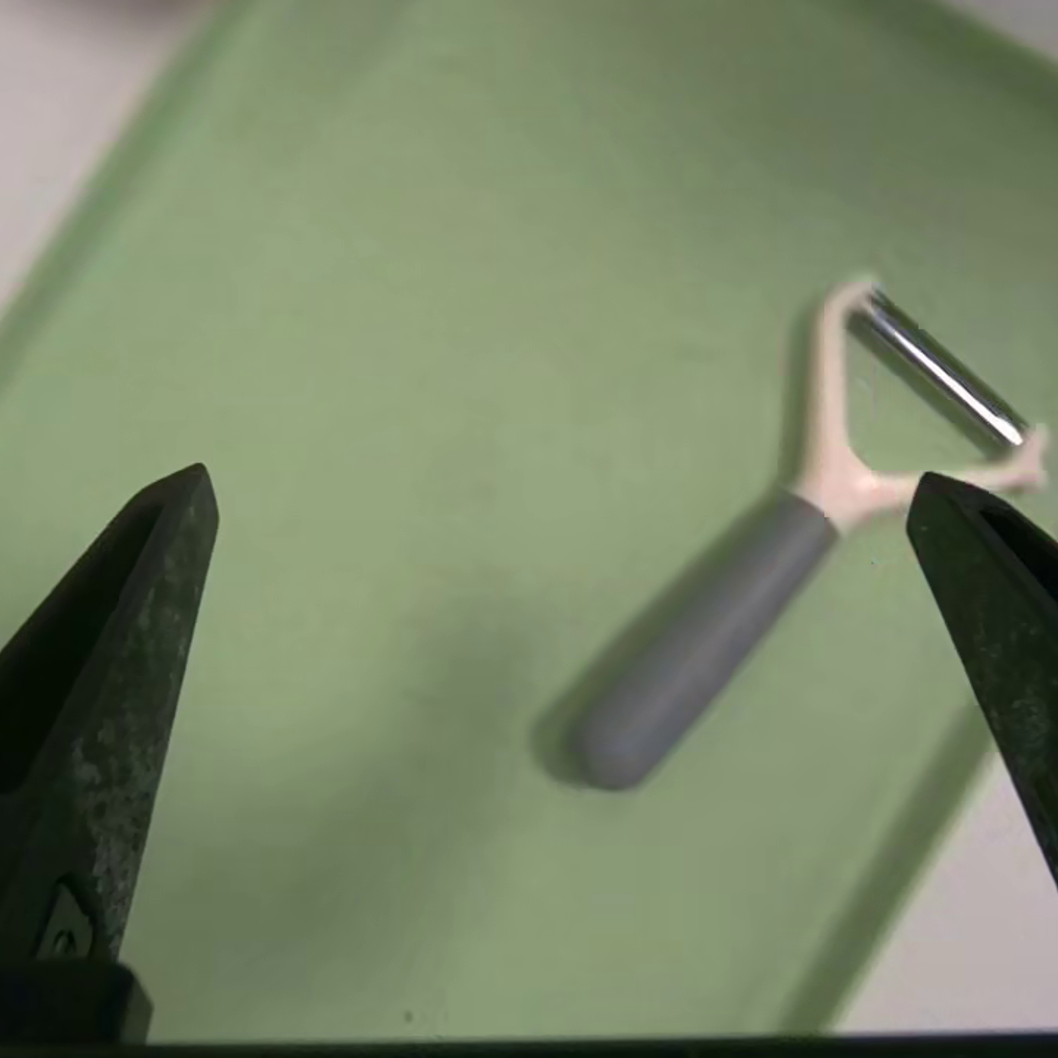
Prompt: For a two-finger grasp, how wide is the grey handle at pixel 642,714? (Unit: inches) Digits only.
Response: 0.8

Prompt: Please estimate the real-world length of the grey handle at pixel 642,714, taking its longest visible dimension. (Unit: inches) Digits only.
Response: 3.3

